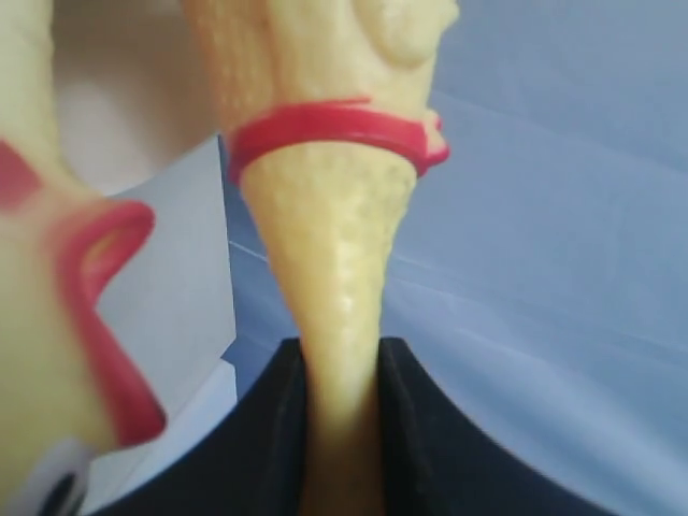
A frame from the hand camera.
From the viewpoint of this photo, the spot at pixel 565,296 is 524 millimeters away.
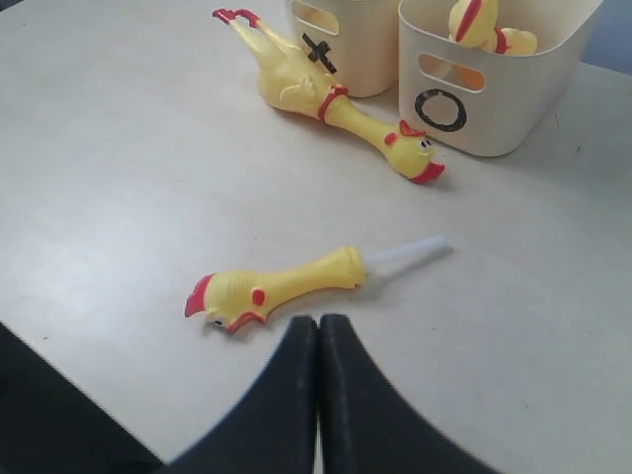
From the viewpoint of this photo, the spot at pixel 375,7 is 568 millimeters away.
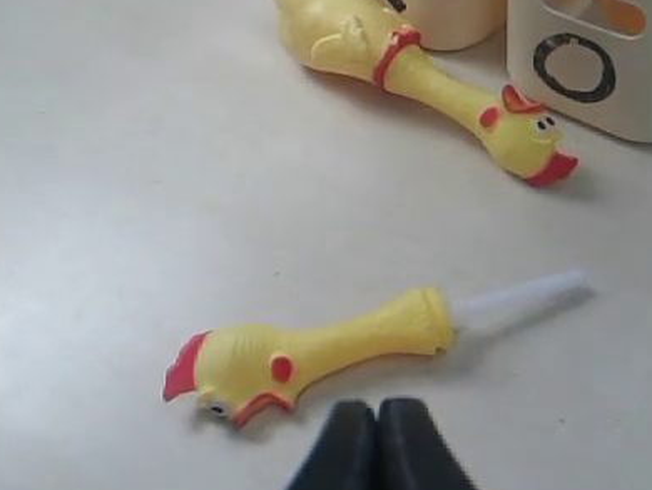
From the viewpoint of this photo, the spot at pixel 139,42 is 731 millimeters away.
